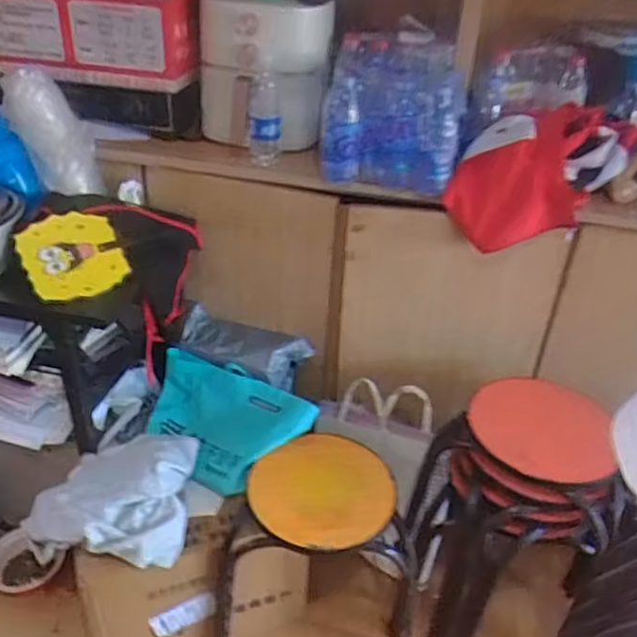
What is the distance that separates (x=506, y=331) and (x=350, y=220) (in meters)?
0.42

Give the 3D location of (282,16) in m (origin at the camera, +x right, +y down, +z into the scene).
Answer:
(-0.063, -0.537, 1.115)

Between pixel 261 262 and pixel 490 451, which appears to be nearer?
pixel 490 451

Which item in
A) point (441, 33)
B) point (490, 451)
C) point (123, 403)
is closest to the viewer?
point (490, 451)

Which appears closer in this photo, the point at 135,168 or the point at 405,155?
the point at 405,155

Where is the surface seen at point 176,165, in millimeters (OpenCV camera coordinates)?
(-296, -320, 1307)

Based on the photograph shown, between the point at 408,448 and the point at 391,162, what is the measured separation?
58.5cm

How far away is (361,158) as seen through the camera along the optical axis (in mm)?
1154

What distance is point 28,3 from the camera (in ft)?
4.15

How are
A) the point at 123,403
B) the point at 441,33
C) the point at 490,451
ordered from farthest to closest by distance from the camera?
1. the point at 123,403
2. the point at 441,33
3. the point at 490,451

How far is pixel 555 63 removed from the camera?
123.2cm

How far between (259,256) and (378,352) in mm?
326

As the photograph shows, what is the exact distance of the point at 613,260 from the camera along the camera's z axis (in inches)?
46.17

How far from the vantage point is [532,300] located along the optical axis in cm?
127.7

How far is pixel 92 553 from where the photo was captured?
110.5cm

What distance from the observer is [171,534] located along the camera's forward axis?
1.13 metres

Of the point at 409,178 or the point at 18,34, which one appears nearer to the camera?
the point at 409,178

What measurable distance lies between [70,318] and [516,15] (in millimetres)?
993

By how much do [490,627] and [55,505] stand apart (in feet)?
3.15

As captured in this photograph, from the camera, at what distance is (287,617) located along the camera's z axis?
4.635ft

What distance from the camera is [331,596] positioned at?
1.46m

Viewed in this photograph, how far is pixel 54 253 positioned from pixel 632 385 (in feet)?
3.78

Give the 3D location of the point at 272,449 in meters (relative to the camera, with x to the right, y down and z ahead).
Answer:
(-0.092, 0.263, 1.255)
